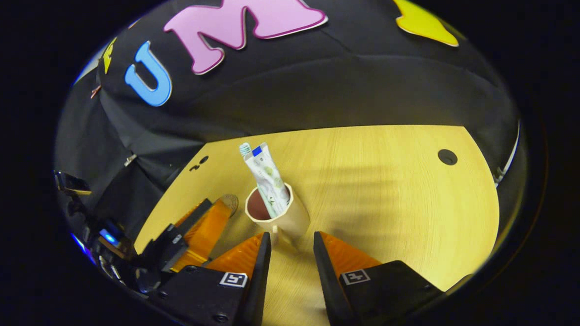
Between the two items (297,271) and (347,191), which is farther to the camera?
(347,191)

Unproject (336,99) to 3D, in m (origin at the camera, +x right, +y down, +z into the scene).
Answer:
(0.113, -0.174, 0.345)

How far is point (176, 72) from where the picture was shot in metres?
0.32

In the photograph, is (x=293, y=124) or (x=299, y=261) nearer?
(x=299, y=261)

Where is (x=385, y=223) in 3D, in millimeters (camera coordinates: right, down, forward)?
(159, 113, 213)

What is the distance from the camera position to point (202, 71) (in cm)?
31.2

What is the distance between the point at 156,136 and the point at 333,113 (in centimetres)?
91.3

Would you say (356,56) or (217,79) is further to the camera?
(217,79)

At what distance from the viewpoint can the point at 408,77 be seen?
22.0 cm

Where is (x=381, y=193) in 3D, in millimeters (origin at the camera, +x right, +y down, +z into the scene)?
(169, 65, 254)

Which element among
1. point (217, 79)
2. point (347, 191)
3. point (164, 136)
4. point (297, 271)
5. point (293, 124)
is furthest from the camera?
point (164, 136)

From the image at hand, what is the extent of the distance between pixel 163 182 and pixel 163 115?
0.57 metres

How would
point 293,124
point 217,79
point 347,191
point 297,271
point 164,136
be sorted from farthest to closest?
1. point 164,136
2. point 293,124
3. point 217,79
4. point 347,191
5. point 297,271

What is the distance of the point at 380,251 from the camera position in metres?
0.18

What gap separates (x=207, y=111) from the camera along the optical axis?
0.48 metres

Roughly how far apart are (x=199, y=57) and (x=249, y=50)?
148mm

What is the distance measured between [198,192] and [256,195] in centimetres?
34.6

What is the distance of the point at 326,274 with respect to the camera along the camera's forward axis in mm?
74

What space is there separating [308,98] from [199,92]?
0.34 meters

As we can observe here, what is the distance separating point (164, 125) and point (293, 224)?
0.77 meters

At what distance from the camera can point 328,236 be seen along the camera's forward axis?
13.0 cm

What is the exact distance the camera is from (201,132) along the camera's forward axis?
618mm

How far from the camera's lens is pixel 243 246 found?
0.11 meters
